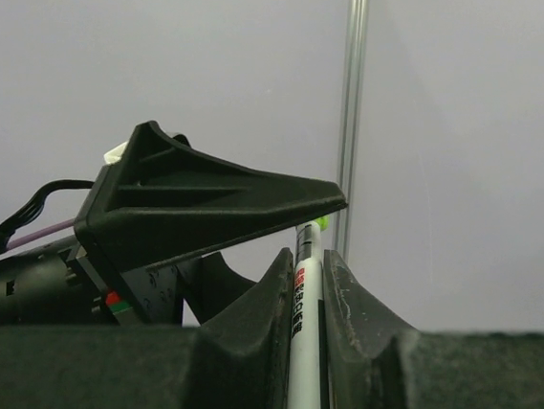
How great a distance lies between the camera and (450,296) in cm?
75.2

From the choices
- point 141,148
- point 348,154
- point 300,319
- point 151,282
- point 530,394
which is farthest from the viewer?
point 348,154

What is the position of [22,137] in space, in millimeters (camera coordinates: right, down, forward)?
(-347, -93, 611)

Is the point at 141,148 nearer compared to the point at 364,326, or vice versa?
the point at 364,326

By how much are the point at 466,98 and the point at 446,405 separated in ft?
2.564

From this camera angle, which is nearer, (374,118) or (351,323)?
(351,323)

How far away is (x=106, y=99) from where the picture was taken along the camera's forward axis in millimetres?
640

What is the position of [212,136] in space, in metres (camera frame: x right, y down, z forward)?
(-0.103, -0.120, 0.746)

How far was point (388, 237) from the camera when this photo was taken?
85.8 centimetres

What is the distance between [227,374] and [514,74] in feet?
2.474

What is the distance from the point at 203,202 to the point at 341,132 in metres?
0.792

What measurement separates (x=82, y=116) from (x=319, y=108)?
45.2 centimetres

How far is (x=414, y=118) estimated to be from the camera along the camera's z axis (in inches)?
31.22

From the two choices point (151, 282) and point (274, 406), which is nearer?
point (274, 406)

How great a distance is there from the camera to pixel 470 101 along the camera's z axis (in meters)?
0.700

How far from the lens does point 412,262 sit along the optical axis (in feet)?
2.674

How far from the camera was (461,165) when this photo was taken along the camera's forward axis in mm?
722

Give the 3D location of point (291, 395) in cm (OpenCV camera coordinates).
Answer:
(0.4, 4.1, 8.9)

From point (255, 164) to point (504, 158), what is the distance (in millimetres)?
443

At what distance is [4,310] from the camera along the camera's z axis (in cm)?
18.1

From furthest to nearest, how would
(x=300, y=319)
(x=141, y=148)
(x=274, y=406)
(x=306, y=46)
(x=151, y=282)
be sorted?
(x=306, y=46) > (x=141, y=148) > (x=151, y=282) > (x=300, y=319) > (x=274, y=406)

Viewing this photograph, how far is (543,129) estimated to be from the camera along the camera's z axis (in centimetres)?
61.0

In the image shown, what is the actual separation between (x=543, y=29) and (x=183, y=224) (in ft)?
2.313
